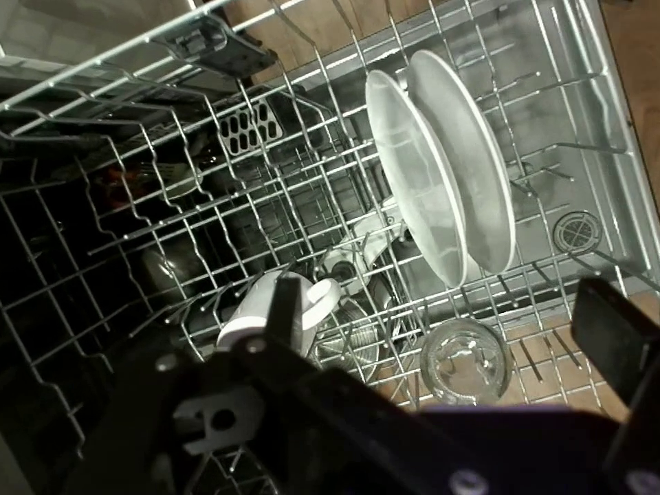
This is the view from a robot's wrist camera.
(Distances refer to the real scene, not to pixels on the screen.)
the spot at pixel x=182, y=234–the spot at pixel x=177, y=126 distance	12.4 cm
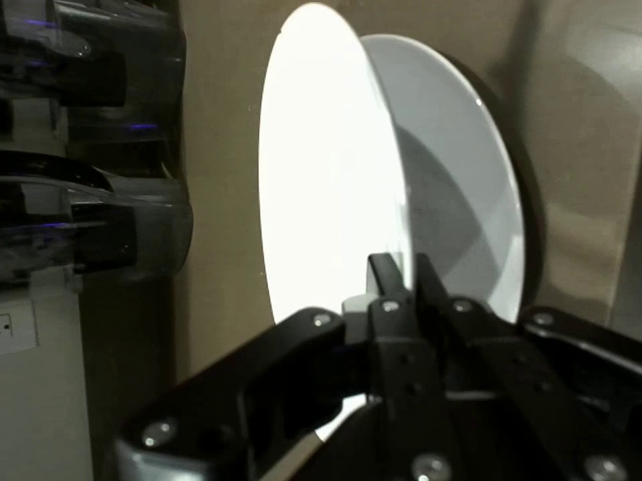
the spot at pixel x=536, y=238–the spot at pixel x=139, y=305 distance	63.4 cm
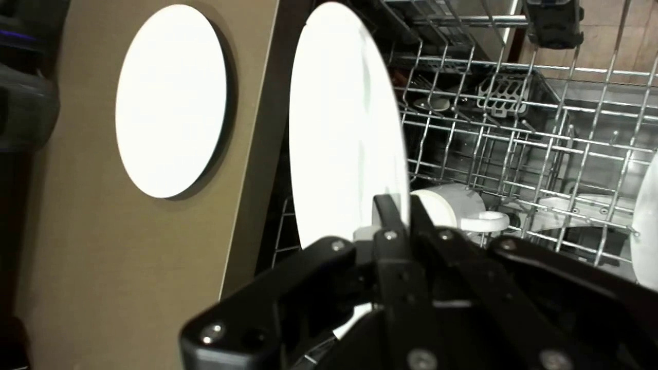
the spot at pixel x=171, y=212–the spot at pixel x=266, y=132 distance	15.1 cm
